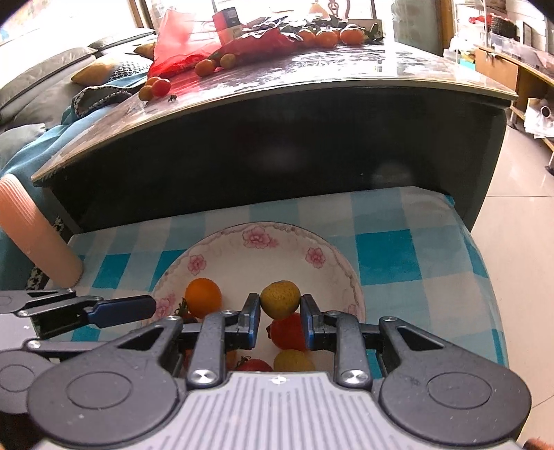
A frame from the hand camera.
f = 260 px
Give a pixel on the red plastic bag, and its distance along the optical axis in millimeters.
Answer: column 180, row 42, 469 mm
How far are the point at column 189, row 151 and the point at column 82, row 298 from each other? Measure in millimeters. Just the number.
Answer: 172
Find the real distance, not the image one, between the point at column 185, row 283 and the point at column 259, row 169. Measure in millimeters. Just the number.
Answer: 135
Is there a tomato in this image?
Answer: yep
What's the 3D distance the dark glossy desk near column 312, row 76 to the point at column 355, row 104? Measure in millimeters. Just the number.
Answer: 43
